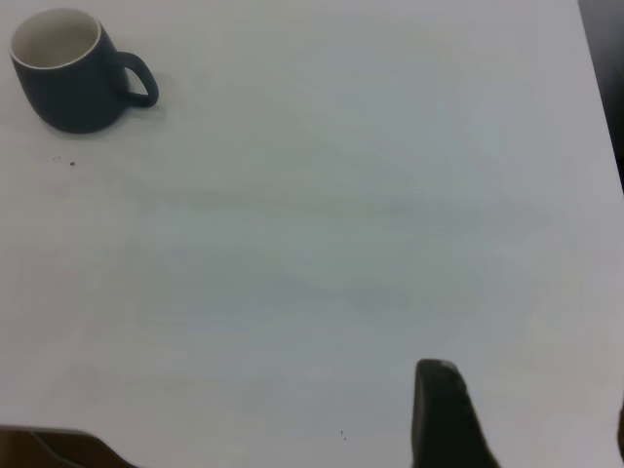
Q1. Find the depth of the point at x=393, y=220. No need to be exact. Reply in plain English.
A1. Maybe 54 cm.

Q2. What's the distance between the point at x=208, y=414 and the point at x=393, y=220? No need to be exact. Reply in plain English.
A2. Somewhere around 23 cm.

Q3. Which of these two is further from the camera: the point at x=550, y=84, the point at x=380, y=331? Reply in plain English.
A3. Probably the point at x=550, y=84.

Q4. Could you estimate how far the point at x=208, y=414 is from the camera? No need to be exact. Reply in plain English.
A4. Estimated at 46 cm.

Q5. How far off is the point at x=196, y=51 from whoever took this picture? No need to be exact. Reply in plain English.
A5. 64 cm from the camera.

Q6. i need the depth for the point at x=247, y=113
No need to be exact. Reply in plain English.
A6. Around 60 cm.

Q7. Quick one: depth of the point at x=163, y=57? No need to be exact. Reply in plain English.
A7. The point at x=163, y=57 sits about 63 cm away.

